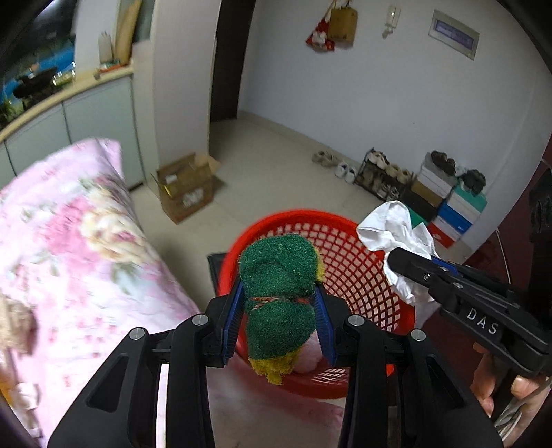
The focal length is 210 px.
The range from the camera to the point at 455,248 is 132 centimetres.
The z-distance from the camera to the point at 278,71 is 162 centimetres.
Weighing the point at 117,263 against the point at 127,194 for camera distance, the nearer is the point at 117,263.
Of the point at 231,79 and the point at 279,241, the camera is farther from the point at 231,79.
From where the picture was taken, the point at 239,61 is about 167 centimetres away.
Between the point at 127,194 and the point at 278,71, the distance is 199 centimetres.
